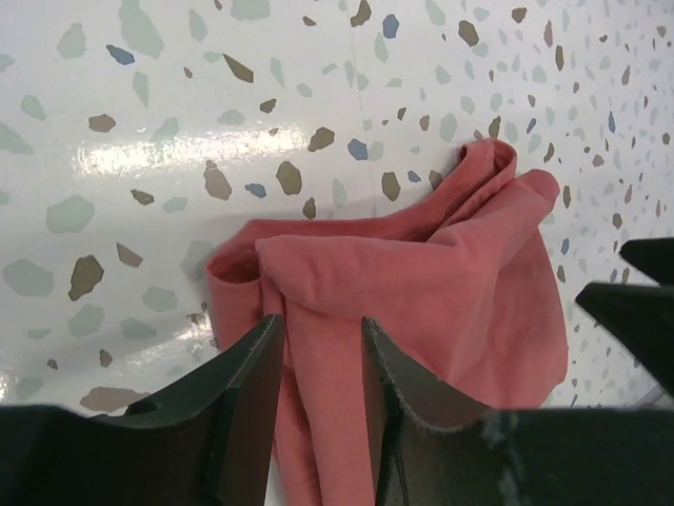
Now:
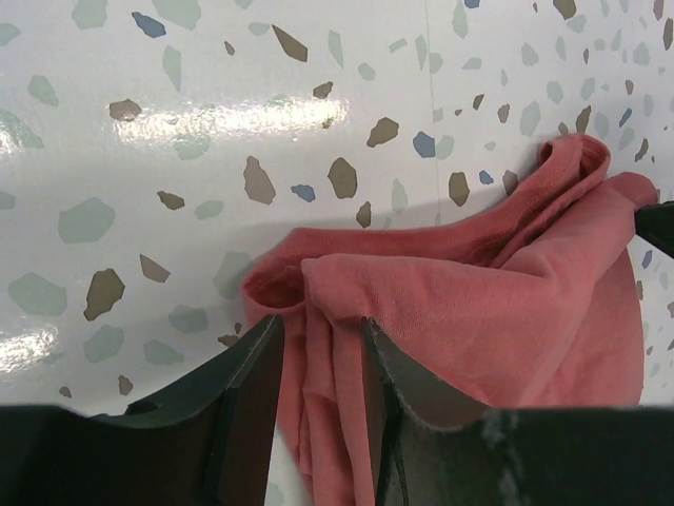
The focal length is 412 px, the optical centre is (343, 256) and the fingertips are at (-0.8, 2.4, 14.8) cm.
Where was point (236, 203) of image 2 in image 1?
[198, 199]
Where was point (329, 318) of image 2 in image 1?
[281, 290]
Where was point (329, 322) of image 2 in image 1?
[281, 292]
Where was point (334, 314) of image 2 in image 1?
[285, 285]
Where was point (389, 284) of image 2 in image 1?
[327, 256]
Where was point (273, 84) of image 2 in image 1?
[225, 101]
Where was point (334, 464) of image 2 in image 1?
[293, 424]
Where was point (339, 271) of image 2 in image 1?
[286, 248]
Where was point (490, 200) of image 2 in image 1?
[418, 196]
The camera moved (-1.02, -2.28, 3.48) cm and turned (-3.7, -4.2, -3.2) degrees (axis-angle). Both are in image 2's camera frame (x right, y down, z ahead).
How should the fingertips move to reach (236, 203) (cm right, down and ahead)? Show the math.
In image 1: (198, 199)
Lens distortion: small
Without the rotation = (198, 199) rotated by (3.7, 4.2, 3.2) degrees = (234, 166)
Parallax in y = 166 - 203 = -37 px
Pixels from centre = 166 - 256 = -90 px
Depth = (focal length * move down - pixels from centre * move ahead) / parallax = (412 * (-2.28) - (-90) * 3.48) / (-37) = (-939.36 - (-313.2)) / (-37) = -626.16 / (-37) = 16.9 cm
Right of the camera = (x - centre x) * depth / focal length = (236 - 343) * 16.9 / 412 = -4.4 cm
Down from the camera = (y - centre y) * depth / focal length = (203 - 256) * 16.9 / 412 = -2.2 cm
From the fingertips = (right, down, depth) - fingertips = (-4.4, -2.2, 16.9) - (-0.8, 2.4, 14.8) = (-3.6, -4.6, 2.1) cm
Would the fingertips close on that exact spot? no
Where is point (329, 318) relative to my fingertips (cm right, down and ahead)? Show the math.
In image 1: (281, 290)
Lens distortion: small
Without the rotation = (281, 290) rotated by (3.7, 4.2, 3.2) degrees = (311, 261)
Parallax in y = 261 - 318 = -57 px
Pixels from centre = 261 - 256 = 5 px
Depth = (focal length * move down - pixels from centre * move ahead) / parallax = (412 * (-2.28) - 5 * 3.48) / (-57) = (-939.36 - 17.4) / (-57) = -956.76 / (-57) = 16.8 cm
Right of the camera = (x - centre x) * depth / focal length = (329 - 343) * 16.8 / 412 = -0.6 cm
Down from the camera = (y - centre y) * depth / focal length = (318 - 256) * 16.8 / 412 = 2.5 cm
From the fingertips = (right, down, depth) - fingertips = (-0.6, 2.5, 16.8) - (-0.8, 2.4, 14.8) = (0.2, 0.1, 2.0) cm
Would the fingertips close on that exact spot? maybe
